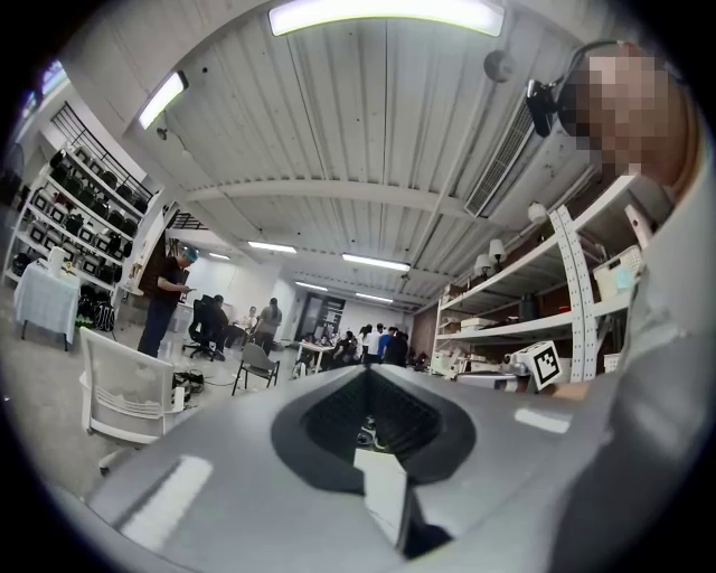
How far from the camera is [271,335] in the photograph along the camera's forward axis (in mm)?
3246

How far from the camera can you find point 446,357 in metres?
1.946

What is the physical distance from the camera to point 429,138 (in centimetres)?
117.4

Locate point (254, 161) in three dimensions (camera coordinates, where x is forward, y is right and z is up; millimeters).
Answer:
(1719, -1435, 1656)

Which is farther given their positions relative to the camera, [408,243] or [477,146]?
[408,243]

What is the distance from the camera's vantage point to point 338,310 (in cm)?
482.7

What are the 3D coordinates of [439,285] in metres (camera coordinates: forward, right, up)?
(4.146, 2.012, -0.019)

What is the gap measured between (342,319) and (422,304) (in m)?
2.431

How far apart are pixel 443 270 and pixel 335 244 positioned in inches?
95.52

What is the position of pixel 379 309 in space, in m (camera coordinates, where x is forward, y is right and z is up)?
(5.030, 0.546, -0.736)

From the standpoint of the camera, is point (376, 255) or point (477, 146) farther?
point (376, 255)

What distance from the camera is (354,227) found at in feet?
9.141

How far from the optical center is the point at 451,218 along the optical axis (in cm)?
206.9

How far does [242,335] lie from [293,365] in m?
1.569

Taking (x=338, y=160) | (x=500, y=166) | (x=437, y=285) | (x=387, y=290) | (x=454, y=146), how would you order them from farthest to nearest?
1. (x=387, y=290)
2. (x=437, y=285)
3. (x=338, y=160)
4. (x=454, y=146)
5. (x=500, y=166)

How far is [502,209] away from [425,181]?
2.870 ft

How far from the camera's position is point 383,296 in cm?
483.8

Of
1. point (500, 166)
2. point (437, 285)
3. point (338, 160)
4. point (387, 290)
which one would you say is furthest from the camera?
point (387, 290)

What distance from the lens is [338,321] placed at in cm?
475.7

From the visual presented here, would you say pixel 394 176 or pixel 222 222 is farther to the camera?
pixel 222 222

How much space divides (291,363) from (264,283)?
95.81 inches

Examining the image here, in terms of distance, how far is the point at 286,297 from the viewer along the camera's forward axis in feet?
16.238

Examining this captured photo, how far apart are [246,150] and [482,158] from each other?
8.877ft
